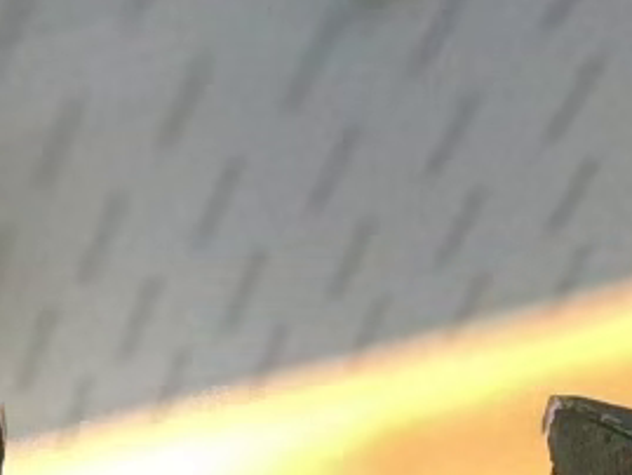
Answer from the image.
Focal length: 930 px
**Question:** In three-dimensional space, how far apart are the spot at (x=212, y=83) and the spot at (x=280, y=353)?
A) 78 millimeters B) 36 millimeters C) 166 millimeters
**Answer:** A

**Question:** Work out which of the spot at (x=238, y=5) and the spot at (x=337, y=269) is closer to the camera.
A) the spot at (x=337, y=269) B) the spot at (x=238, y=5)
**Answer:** B

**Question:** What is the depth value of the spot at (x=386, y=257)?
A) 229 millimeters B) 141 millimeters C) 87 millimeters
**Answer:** A

